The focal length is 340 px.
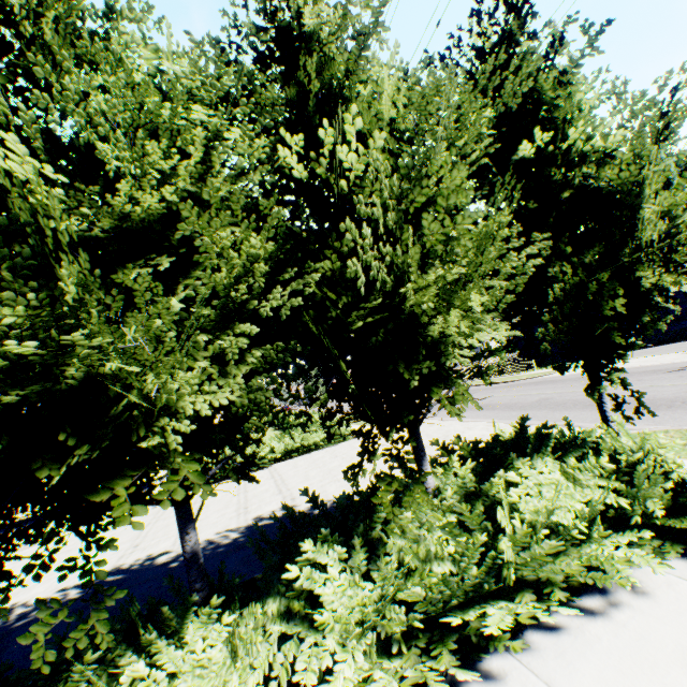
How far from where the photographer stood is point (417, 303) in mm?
3023

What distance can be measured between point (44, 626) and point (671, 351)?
81.5ft

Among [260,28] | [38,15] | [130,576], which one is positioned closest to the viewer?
[38,15]

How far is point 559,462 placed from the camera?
4199 millimetres

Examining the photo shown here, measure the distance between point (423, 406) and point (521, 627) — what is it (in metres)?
2.13

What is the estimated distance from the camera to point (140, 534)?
31.7 feet

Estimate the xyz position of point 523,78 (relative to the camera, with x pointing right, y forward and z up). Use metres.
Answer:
(2.50, 4.78, 3.68)

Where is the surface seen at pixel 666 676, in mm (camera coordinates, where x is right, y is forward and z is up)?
(2225, 2369, -2299)

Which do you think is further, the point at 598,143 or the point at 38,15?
the point at 598,143

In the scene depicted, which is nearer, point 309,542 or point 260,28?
point 309,542

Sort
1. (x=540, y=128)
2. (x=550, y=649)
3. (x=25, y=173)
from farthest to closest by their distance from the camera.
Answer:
(x=540, y=128) → (x=550, y=649) → (x=25, y=173)

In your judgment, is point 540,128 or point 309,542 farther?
point 540,128

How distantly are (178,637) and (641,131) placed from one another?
288 inches

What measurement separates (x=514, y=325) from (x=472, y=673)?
442 cm

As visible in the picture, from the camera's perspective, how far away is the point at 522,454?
441cm

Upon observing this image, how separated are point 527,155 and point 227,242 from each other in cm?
391

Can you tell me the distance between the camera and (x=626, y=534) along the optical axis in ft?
12.0

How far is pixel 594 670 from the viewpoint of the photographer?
100.0 inches

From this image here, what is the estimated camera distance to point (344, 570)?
11.2 ft

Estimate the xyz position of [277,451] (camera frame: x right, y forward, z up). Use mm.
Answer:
(-2967, 15438, -4848)

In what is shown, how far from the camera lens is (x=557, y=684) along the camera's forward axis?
251 cm

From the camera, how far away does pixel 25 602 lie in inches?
271

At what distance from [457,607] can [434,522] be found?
0.71 m
